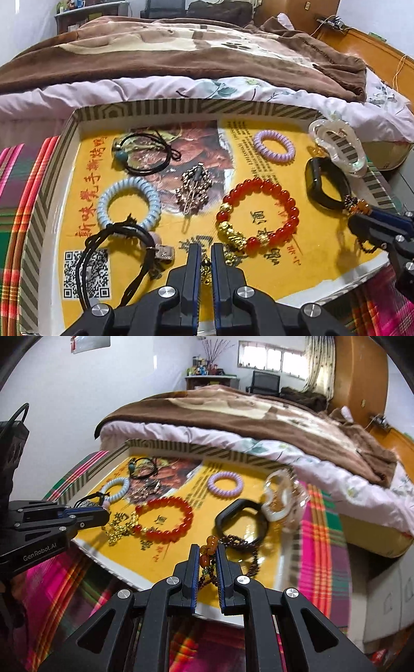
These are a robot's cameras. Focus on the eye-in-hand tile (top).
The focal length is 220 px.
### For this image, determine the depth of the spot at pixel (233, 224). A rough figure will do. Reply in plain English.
The camera sees the spot at pixel (233, 224) at a depth of 7 inches.

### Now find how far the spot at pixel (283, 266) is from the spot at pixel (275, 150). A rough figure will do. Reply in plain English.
The straight-line distance between the spot at pixel (275, 150) and the spot at pixel (283, 266) is 6 inches.

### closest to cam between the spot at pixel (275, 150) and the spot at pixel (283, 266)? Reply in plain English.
Of the spot at pixel (275, 150) and the spot at pixel (283, 266), nearest the camera position is the spot at pixel (283, 266).

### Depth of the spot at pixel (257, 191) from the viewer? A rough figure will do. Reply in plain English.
The photo places the spot at pixel (257, 191) at a depth of 8 inches.

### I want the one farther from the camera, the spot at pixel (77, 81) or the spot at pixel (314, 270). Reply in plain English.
Of the two, the spot at pixel (77, 81) and the spot at pixel (314, 270), the farther is the spot at pixel (77, 81).

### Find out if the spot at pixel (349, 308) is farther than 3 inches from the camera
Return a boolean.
True

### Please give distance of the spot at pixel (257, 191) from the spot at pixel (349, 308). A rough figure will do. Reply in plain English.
The direct distance between the spot at pixel (257, 191) and the spot at pixel (349, 308) works out to 5 inches.

